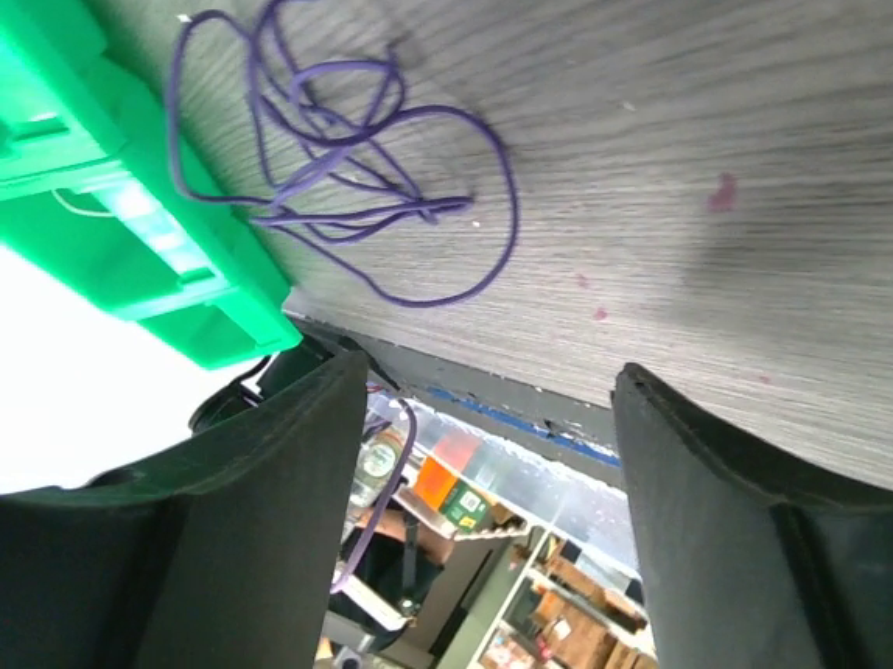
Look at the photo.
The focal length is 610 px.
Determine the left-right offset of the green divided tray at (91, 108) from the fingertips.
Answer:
123 mm to the left
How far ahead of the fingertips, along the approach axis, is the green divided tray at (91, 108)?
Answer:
80 mm
